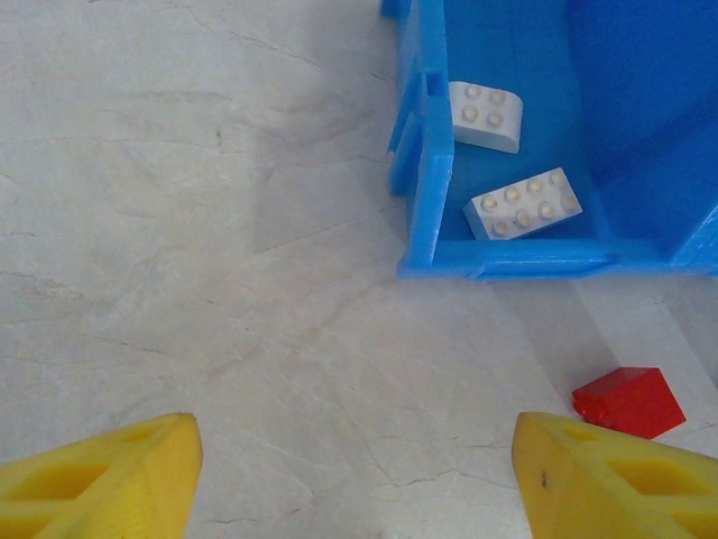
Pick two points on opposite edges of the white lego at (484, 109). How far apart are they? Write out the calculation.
Physical size ≈ 3.6 cm
Endpoints: (478, 145), (489, 88)
Size in the image = sqrt((489 - 478)^2 + (145 - 88)^2) = 58 px
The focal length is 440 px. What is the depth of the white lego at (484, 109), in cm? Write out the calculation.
Distance from the camera = focal length * physical size / size in the image = 440 * 3.6 / 58 = 27.3 cm
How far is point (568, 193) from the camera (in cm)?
27.1
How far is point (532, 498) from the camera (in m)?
0.09
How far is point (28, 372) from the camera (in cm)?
25.1
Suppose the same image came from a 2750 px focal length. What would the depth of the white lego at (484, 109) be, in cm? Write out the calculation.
Distance from the camera = focal length * physical size / size in the image = 2750 * 3.6 / 58 = 170.7 cm
